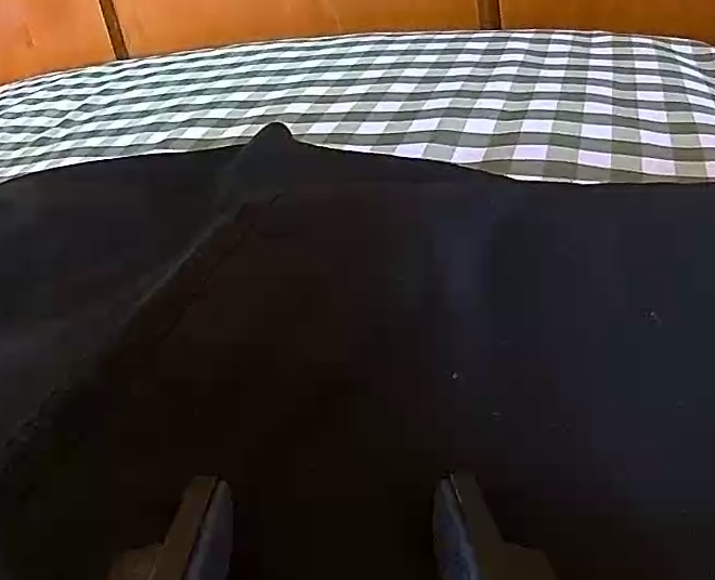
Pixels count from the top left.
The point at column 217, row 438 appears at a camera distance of 15 cm.
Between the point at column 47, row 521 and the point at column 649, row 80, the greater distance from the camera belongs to the point at column 649, row 80.
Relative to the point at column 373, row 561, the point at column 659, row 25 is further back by 33 cm.
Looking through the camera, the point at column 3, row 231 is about 26 cm away.
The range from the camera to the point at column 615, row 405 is 14 cm.
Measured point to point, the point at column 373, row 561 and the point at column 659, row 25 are 48 cm apart.
